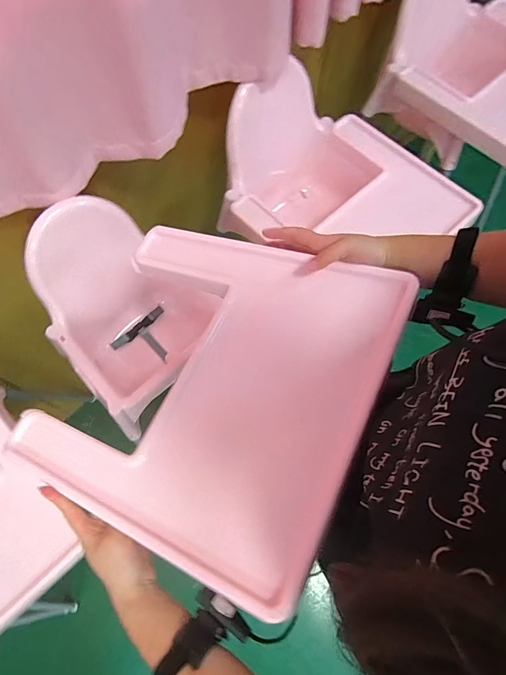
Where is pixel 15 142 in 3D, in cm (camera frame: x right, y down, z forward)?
(-39.2, -31.1, 63.0)

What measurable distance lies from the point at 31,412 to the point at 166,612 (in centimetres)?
31.1

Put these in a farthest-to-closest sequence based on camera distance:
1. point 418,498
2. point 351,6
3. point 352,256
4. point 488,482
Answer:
point 351,6 → point 352,256 → point 418,498 → point 488,482

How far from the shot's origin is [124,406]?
74.5 cm

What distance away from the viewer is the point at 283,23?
0.85m

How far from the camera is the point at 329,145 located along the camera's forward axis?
106.8cm

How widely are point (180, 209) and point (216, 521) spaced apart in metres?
0.93

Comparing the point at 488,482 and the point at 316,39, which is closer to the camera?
the point at 488,482

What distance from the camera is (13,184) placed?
67.5 centimetres

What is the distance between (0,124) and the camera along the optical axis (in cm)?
60.1

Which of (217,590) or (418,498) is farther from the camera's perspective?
(217,590)

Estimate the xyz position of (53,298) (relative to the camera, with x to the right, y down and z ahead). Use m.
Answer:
(-0.426, -0.077, 0.770)

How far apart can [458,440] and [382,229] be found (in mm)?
843

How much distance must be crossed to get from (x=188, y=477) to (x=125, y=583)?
13.4 centimetres

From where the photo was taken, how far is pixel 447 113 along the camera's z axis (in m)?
1.07

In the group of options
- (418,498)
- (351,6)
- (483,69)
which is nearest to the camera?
(418,498)

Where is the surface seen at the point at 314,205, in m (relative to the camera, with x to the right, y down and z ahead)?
(0.176, -0.380, 1.198)

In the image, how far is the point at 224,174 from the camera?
1089 millimetres

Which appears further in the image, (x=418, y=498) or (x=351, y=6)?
(x=351, y=6)

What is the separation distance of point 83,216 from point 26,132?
0.15m

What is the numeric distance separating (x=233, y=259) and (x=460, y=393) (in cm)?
36.6

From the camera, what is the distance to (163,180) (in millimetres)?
1013

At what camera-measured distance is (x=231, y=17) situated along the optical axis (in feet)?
2.53
